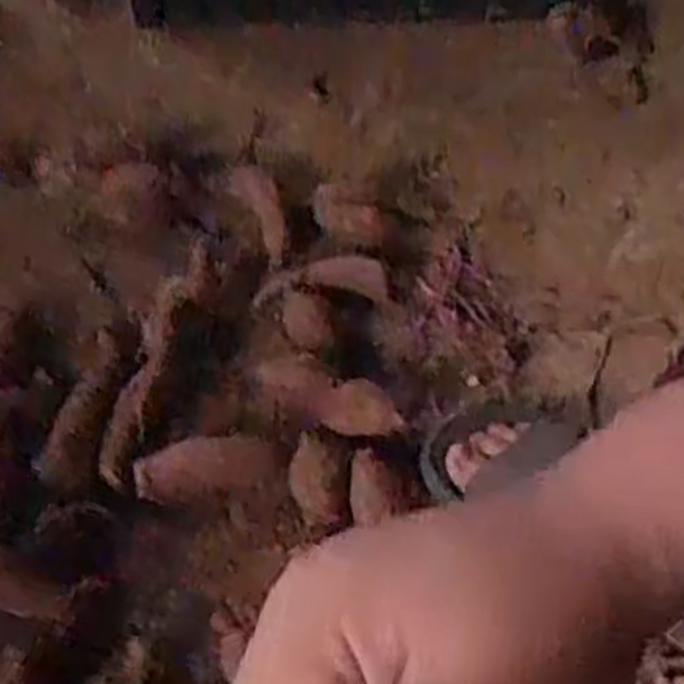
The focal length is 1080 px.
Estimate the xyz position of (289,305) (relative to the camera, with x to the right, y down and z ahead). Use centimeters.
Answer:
(-4.9, -3.4, 101.7)

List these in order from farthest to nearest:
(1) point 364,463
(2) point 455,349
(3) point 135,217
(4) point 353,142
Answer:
(4) point 353,142 → (3) point 135,217 → (2) point 455,349 → (1) point 364,463

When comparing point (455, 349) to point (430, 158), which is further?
point (430, 158)

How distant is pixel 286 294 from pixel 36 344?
9.35 inches

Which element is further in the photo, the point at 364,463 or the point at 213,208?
the point at 213,208

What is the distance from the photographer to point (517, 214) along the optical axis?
1.125m

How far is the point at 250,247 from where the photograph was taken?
1.089 meters

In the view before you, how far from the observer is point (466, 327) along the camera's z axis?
1025 millimetres

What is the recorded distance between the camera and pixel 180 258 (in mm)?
1155

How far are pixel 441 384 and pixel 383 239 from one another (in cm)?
16.4

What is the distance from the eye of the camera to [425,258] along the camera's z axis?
1062mm

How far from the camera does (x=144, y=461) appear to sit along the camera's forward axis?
933mm

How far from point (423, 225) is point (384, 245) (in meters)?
0.047

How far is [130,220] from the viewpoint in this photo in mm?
1135

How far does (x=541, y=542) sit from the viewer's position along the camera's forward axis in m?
0.275

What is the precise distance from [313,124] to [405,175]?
148mm

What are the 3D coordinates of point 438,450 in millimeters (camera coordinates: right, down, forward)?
(82, 93, 919)

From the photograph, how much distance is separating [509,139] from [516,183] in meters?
0.051

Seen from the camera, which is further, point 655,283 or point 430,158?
point 430,158

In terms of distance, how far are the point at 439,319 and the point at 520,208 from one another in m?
0.181

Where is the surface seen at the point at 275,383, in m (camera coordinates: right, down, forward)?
(-0.059, 0.037, 0.951)

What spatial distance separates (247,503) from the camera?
92.2 cm

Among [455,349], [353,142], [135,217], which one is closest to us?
[455,349]
